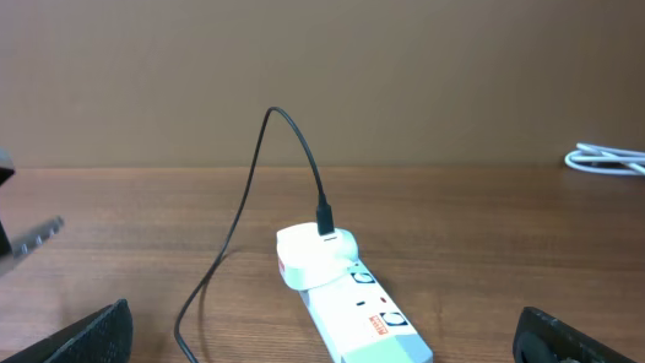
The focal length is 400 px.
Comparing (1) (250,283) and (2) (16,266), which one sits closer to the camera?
(1) (250,283)

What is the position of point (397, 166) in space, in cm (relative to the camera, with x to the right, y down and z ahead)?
(12.0, -2.5, 63.5)

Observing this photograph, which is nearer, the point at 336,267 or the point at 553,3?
the point at 336,267

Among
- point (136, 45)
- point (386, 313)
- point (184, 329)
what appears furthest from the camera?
point (136, 45)

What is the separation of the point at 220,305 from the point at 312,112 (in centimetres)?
33.9

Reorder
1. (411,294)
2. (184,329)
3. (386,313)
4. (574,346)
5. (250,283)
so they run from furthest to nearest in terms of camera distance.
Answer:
1. (250,283)
2. (411,294)
3. (184,329)
4. (386,313)
5. (574,346)

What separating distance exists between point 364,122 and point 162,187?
323 millimetres

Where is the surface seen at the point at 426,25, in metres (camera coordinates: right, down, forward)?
(0.142, -0.214, 0.541)

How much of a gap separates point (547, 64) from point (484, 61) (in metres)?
0.086

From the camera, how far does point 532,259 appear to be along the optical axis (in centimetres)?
40.7

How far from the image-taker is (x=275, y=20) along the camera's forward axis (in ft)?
1.819

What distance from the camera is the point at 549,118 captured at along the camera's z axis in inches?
23.00

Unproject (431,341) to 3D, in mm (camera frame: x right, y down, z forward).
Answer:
(87, 129, 320)

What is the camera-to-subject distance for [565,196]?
0.518 m

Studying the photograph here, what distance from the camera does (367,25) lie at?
54.7cm

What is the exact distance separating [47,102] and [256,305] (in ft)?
1.761

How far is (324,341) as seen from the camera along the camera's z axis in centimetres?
32.4

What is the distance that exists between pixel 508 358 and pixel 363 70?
16.22 inches

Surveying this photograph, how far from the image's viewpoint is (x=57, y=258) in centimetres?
44.7

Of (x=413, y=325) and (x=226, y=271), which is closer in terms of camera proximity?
(x=413, y=325)

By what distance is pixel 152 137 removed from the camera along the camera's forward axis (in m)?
0.656

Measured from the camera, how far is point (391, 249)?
1.422 feet

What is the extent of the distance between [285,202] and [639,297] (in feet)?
1.280
